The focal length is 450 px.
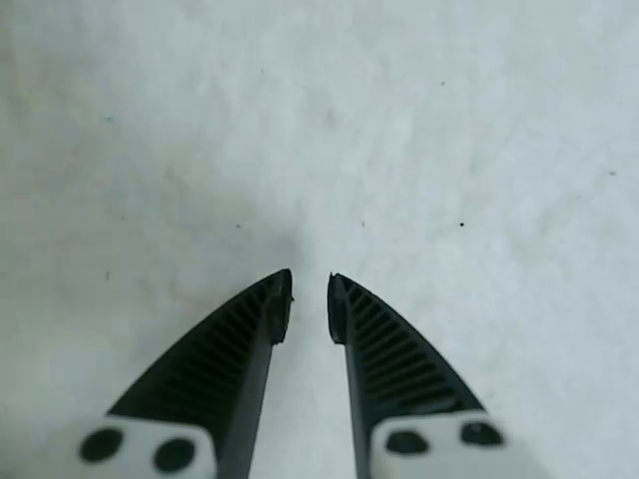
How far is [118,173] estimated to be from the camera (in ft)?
0.538

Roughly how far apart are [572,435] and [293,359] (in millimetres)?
134

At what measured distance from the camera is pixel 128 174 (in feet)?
0.540

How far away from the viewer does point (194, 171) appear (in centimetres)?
16.8

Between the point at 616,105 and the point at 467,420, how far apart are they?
16.7 centimetres

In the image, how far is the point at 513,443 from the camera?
3.09 inches

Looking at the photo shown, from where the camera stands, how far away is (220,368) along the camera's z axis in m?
0.094

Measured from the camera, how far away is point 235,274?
0.572ft

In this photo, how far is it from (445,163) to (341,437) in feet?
0.399

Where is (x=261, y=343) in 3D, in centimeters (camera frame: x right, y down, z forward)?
(-1.7, 2.5, 10.9)

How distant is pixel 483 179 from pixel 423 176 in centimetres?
2.6

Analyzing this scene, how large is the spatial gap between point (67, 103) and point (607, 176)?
0.703 ft

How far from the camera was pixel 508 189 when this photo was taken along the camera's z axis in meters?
0.188

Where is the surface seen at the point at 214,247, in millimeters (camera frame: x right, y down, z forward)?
(-44, 3, 172)

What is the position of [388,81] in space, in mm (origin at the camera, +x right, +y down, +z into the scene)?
(23, -61, 174)

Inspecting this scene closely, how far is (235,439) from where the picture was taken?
0.268 ft

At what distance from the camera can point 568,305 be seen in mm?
198

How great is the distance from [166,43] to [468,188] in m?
0.128
